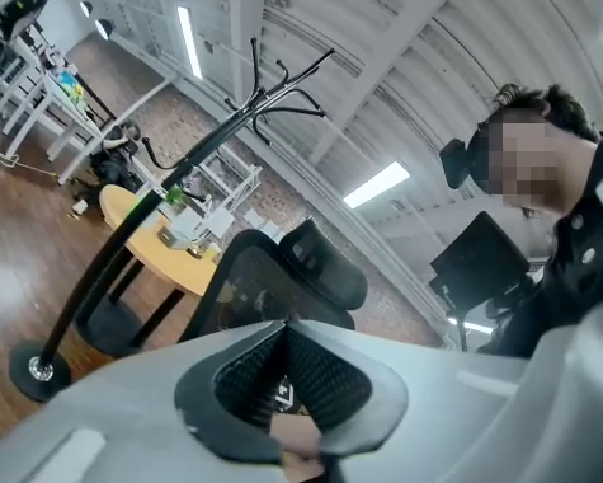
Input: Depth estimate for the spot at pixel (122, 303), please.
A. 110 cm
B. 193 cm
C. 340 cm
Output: A
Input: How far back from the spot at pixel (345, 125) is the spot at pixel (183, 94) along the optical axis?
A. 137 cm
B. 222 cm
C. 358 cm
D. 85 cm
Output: D
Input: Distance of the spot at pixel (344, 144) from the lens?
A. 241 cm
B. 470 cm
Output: A
